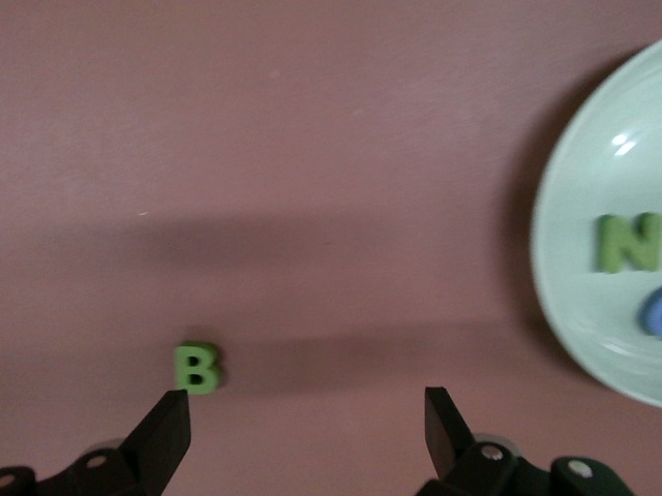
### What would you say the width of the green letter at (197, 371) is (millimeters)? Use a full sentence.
The real-world width of the green letter at (197, 371) is close to 24 mm.

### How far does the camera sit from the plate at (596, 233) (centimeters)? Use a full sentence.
From the lens, the plate at (596, 233) is about 21.7 cm away.

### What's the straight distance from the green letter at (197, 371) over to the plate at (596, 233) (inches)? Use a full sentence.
Between the green letter at (197, 371) and the plate at (596, 233), the distance is 9.5 in.

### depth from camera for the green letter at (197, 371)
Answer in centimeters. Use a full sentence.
The green letter at (197, 371) sits 23.9 cm from the camera.

